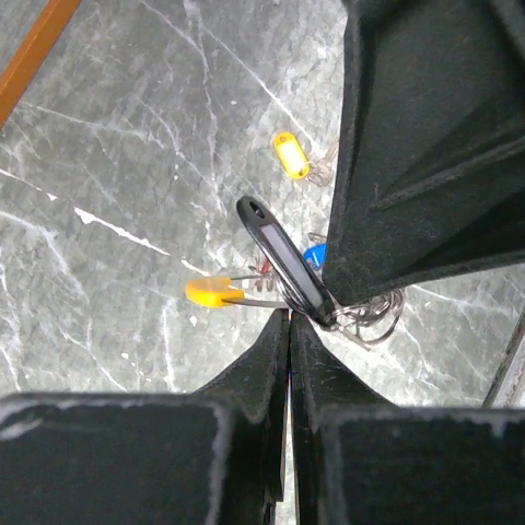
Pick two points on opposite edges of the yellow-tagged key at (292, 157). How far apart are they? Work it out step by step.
Real size ≈ 4.8 cm
Opposite edges: (281, 134), (302, 177)
Size in the image = √((302 - 281)² + (177 - 134)²) = 48 px
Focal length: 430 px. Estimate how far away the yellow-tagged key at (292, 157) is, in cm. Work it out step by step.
Distance = focal length × real size / size in the image = 430 × 4.8 / 48 = 43.0 cm
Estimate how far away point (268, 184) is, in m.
0.415
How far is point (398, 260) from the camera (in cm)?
11.4
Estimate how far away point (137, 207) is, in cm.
40.6
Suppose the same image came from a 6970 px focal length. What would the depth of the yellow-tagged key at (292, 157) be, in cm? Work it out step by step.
Distance = focal length × real size / size in the image = 6970 × 4.8 / 48 = 697.0 cm
